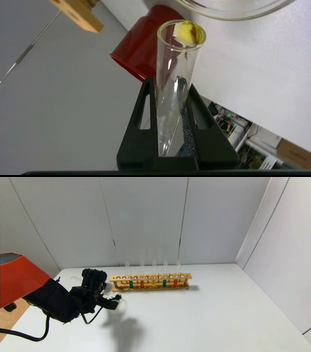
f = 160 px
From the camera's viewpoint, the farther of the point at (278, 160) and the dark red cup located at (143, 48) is the point at (278, 160).
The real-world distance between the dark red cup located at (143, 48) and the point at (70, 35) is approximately 21.9 centimeters.
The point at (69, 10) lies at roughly 11.8 centimeters from the camera.
